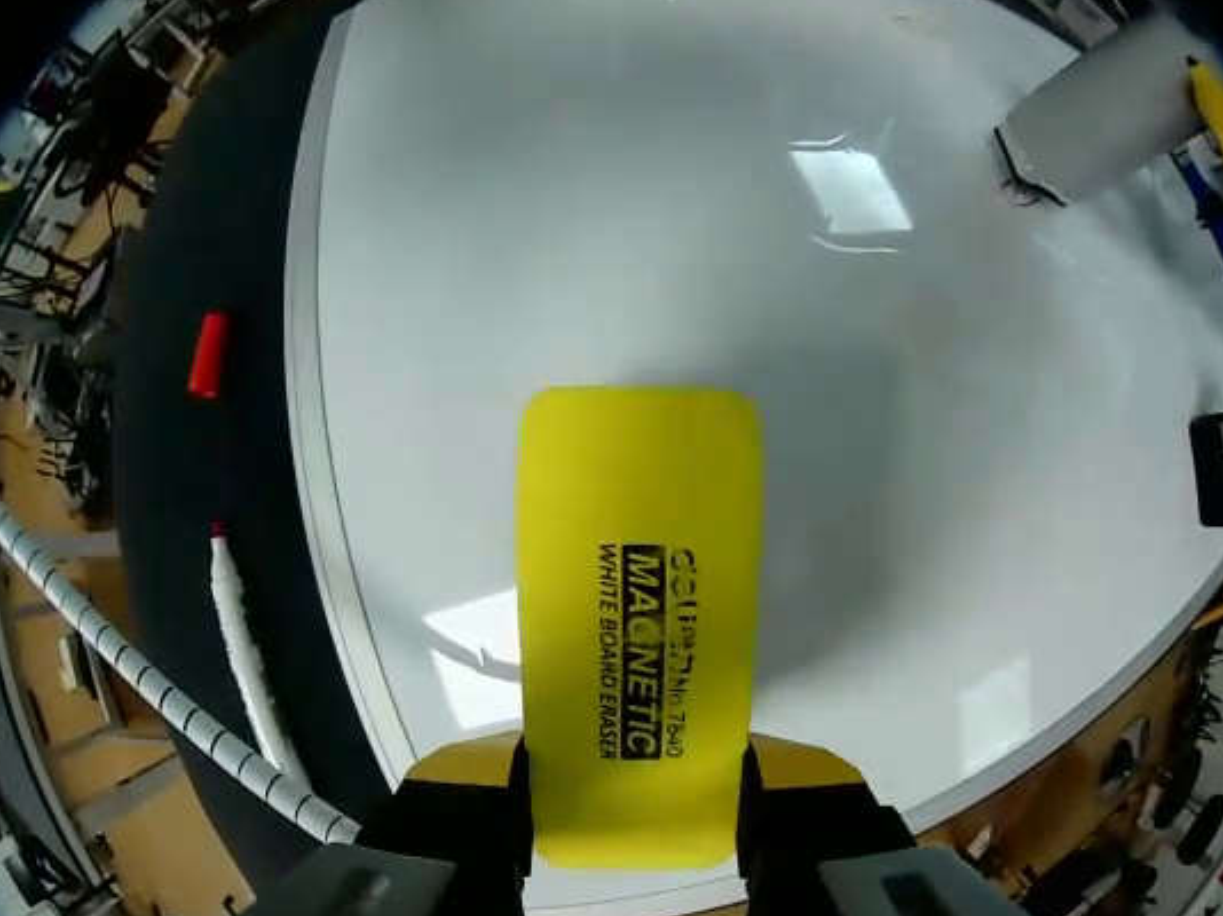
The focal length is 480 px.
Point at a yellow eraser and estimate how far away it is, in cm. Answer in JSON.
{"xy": [640, 479], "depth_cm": 8.5}
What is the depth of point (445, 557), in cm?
14.6
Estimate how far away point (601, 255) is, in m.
0.14
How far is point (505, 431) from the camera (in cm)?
14.6
